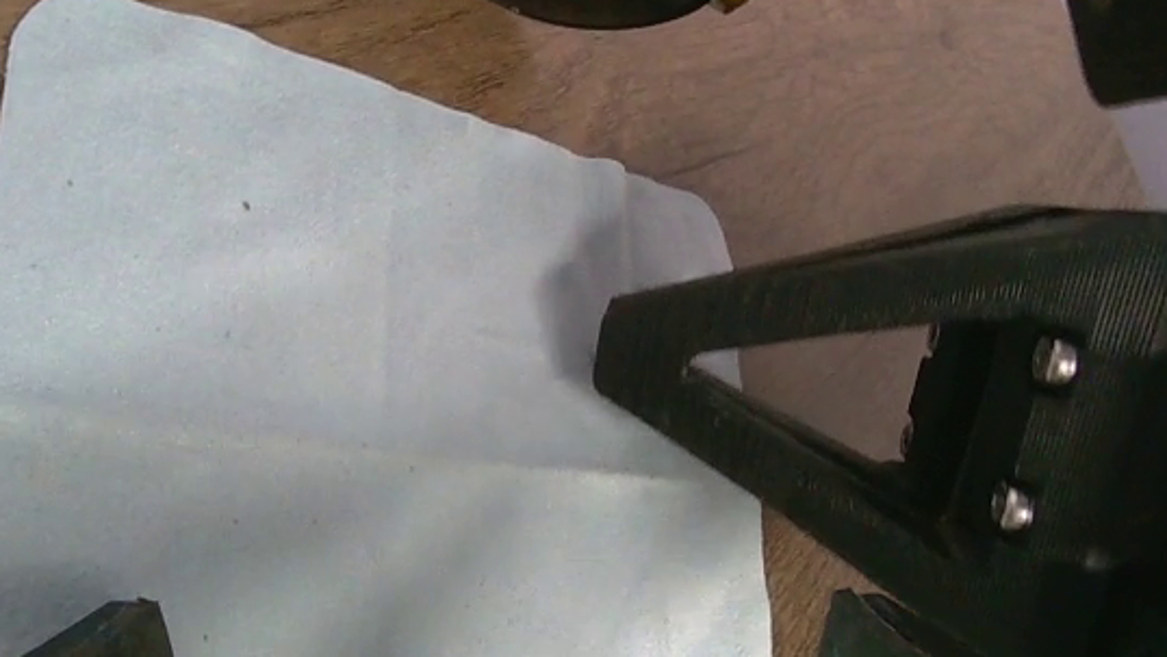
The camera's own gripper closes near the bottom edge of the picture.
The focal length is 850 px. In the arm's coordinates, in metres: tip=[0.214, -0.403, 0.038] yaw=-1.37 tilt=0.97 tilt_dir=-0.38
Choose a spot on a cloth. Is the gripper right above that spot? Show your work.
Cloth: pixel (291, 300)
Going straight down, the gripper lands at: (366, 645)
Offset right in the image: about -0.015 m
Offset up in the image: about 0.047 m
Image right, in the arm's axes = (cos(yaw), sin(yaw)) = (cos(-1.37), sin(-1.37)) = (0.199, -0.980)
Image up, in the arm's axes = (-sin(yaw), cos(yaw)) = (0.980, 0.199)
Move = offset right * image right + offset up * image up = -0.015 * (0.199, -0.980) + 0.047 * (0.980, 0.199) = (0.043, 0.024) m
New position = tip + move = (0.214, -0.403) + (0.043, 0.024) = (0.257, -0.379) m
Distance to move = sqrt(0.043^2 + 0.024^2) = 0.049 m
Lined up (within 0.02 m)? 0.049 >= 0.02, so no
